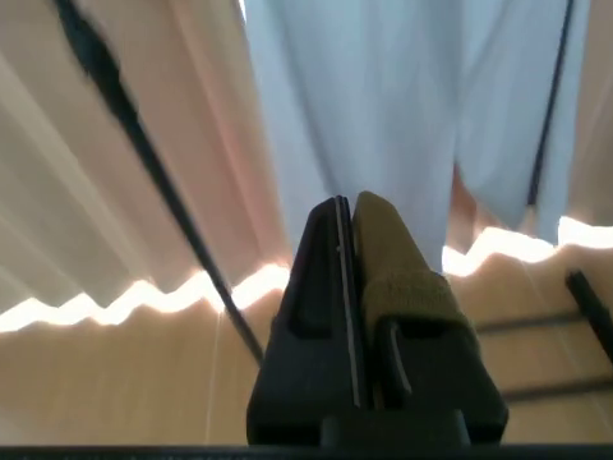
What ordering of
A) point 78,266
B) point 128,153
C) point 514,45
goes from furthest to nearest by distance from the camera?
point 78,266 > point 128,153 > point 514,45

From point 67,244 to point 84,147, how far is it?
31.1cm

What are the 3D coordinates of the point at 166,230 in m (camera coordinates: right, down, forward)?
(-0.329, 0.001, 0.990)

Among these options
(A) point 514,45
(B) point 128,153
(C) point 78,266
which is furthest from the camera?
(C) point 78,266

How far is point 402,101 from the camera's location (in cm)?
67.1

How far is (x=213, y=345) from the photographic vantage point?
3.497 ft

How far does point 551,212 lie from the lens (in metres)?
0.792

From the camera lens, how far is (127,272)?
109.5cm

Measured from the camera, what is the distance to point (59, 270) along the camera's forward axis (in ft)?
3.544

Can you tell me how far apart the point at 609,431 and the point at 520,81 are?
0.671 meters

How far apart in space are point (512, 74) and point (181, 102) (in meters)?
0.560

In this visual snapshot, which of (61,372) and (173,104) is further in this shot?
(61,372)

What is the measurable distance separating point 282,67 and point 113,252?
0.667 metres

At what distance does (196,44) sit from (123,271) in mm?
652

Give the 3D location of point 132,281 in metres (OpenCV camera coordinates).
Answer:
(-0.465, 0.138, 1.122)

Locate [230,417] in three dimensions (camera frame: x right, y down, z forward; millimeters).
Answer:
(-170, 423, 939)

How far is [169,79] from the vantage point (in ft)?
2.362

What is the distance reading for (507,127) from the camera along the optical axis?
70.1 cm

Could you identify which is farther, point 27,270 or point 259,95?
point 27,270

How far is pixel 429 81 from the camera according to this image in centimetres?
64.6

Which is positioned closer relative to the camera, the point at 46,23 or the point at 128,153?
the point at 46,23

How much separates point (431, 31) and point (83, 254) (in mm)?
927

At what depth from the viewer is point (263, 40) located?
0.626 metres
